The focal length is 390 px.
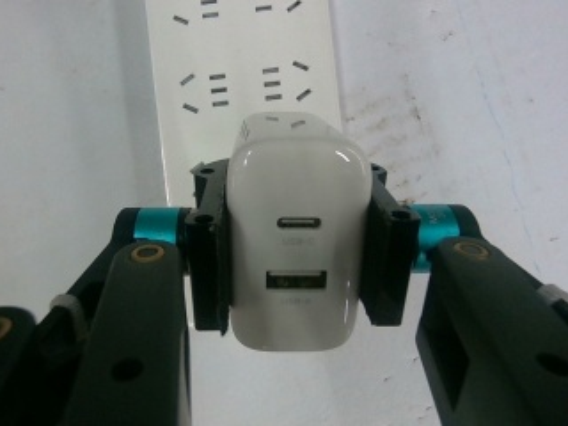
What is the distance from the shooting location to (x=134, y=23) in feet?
0.68

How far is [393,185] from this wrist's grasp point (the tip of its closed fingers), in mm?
120

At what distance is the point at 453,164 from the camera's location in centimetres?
21.7

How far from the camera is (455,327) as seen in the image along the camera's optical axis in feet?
0.22

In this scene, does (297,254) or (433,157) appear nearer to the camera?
(297,254)

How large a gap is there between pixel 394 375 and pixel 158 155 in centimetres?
17.9

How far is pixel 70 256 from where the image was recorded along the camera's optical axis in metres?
0.21

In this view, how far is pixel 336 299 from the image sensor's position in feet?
0.32

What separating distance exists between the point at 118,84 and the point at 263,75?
3.39 inches

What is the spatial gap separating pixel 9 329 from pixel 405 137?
20.3 cm

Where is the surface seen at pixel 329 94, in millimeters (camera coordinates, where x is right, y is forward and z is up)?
(21, 182, 55)

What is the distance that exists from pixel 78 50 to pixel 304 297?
0.641 ft

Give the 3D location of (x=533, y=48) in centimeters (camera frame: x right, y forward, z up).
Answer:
(13.4, 21.7, 8.9)

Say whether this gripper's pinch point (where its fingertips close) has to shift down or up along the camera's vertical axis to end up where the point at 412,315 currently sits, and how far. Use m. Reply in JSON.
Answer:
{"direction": "down", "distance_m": 0.050}

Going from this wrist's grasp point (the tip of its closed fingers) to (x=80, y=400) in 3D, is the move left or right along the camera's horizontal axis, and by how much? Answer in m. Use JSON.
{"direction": "left", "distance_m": 0.024}

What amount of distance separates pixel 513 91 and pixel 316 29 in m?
0.12

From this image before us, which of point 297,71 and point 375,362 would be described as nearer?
point 297,71

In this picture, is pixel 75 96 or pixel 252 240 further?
pixel 75 96

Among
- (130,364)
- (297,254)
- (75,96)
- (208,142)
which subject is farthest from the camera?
(75,96)

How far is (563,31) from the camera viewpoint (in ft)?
0.71

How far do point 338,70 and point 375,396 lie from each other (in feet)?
0.60

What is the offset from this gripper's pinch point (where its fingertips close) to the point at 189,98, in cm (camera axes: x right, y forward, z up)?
(-4.5, 6.7, 6.1)

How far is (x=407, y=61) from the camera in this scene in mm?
214

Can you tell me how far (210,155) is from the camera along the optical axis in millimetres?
181

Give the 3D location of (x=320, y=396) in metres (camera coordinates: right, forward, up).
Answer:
(0.020, 0.217, -0.103)

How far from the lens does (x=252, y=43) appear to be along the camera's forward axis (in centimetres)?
18.0

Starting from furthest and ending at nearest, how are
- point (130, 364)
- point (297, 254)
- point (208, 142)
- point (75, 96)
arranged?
point (75, 96) → point (208, 142) → point (297, 254) → point (130, 364)
